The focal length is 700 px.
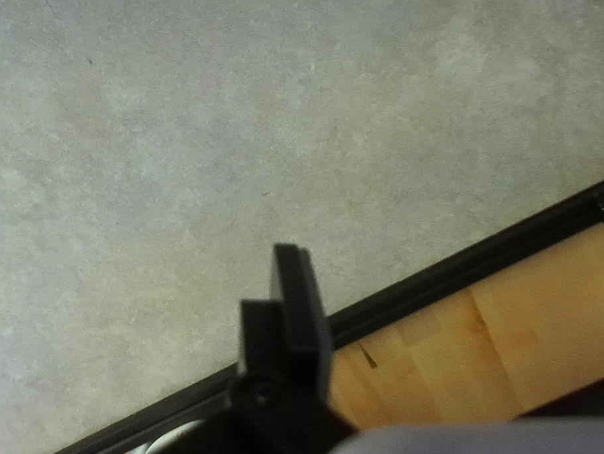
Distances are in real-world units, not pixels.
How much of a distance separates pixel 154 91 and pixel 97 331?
0.165 m

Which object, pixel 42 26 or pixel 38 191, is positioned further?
pixel 38 191

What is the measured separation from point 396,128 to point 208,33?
0.418 feet

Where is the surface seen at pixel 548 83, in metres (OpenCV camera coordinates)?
(0.143, -0.085, 0.443)

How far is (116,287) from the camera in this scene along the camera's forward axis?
1.444 ft

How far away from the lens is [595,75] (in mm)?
446

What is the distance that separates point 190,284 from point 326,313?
0.307ft

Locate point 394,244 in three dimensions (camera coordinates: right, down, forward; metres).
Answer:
(0.058, 0.011, 0.466)

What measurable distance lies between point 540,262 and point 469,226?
0.201 feet

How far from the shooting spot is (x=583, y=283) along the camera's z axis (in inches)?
20.03

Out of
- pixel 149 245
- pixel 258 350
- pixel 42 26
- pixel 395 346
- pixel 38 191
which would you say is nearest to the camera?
pixel 258 350

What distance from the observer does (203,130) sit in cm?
41.2

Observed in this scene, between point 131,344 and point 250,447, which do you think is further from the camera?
point 131,344

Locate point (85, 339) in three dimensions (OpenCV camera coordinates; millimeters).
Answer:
(-144, 75, 451)

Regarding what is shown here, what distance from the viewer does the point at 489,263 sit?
0.474 m

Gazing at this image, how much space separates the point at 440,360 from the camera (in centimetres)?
51.6

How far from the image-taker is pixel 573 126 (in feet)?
1.498

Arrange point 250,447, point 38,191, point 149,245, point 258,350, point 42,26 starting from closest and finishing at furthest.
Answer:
1. point 250,447
2. point 258,350
3. point 42,26
4. point 38,191
5. point 149,245

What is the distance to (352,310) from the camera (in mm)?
476

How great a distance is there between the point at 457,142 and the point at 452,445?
38.3 cm

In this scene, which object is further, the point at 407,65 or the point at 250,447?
the point at 407,65

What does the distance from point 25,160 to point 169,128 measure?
0.290ft

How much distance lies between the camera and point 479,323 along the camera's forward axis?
1.669ft
